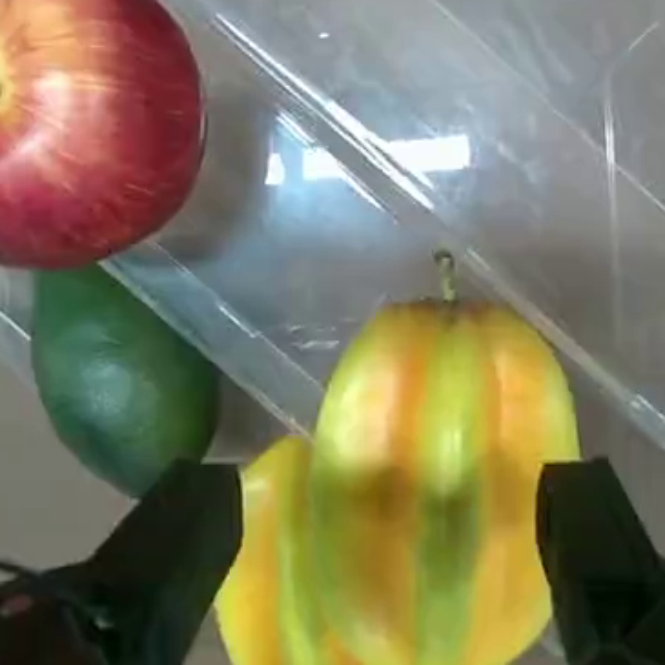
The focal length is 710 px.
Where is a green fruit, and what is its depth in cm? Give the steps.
Location: (128, 390)
Edge pixels: (59, 435), (159, 320)
Size in the image = sqrt((159 - 59)**2 + (435 - 320)**2) = 152 px
Physical size ~ 5.1 cm
Distance from the camera = focal length * physical size / size in the image = 710 * 5.1 / 152 = 23.8 cm
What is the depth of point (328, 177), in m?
0.309
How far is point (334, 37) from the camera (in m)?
0.306
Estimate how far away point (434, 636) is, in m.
0.171
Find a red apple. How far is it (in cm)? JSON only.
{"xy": [26, 99], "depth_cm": 14.9}
